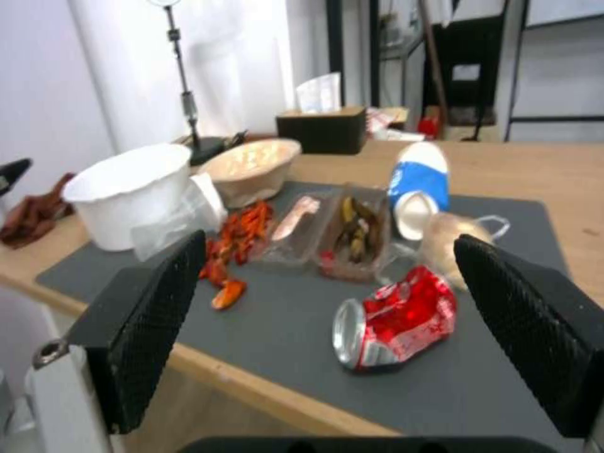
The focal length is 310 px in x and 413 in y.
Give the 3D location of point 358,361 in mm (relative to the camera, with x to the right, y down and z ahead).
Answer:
(54, 96, 288)

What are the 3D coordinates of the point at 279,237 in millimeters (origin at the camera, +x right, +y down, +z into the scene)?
(-34, 13, 471)

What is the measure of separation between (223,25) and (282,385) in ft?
2.852

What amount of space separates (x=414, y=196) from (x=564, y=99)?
8.683ft

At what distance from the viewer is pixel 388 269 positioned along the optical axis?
1.321ft

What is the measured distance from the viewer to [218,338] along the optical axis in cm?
36.6

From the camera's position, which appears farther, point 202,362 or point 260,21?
point 260,21

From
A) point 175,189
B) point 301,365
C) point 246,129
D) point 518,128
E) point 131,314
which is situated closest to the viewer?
point 131,314

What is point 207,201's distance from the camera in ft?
1.637

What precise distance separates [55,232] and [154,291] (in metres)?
0.768

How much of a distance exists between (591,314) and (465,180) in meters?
0.580

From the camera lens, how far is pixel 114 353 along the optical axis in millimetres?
67

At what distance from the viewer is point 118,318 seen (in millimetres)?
73

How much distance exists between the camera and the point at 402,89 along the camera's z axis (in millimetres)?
1740

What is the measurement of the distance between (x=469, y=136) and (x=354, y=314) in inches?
76.40

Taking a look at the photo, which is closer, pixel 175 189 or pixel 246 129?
pixel 175 189

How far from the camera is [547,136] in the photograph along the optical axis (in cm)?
233.8

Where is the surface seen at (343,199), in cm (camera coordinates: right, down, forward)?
(7.4, -3.5, 54.4)

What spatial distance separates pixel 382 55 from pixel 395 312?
1553 mm

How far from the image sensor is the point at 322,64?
1023 millimetres

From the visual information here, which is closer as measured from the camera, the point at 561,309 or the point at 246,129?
the point at 561,309

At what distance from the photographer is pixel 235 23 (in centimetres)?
90.1

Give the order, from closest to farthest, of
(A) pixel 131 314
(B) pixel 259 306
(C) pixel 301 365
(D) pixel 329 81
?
(A) pixel 131 314 < (C) pixel 301 365 < (B) pixel 259 306 < (D) pixel 329 81
